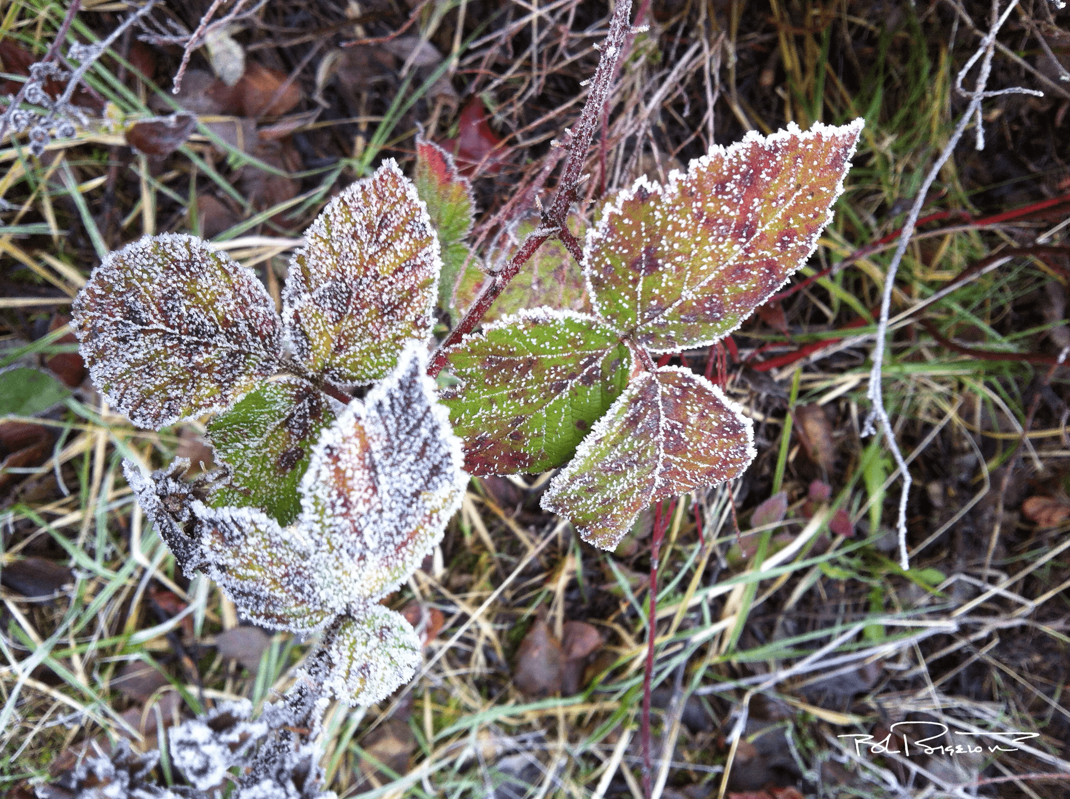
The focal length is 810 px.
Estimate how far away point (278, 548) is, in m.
0.142
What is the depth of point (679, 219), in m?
0.148
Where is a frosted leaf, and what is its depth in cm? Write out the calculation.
Pixel: (715, 234)
Edge pixels: (601, 316), (860, 132)
Size in the image = √((860 - 601)² + (316 - 132)²) = 318 px
Physical size ≈ 5.8 cm
Depth = focal length × physical size / size in the image = 810 × 5.8 / 318 = 14.8 cm
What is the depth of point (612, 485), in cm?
16.1
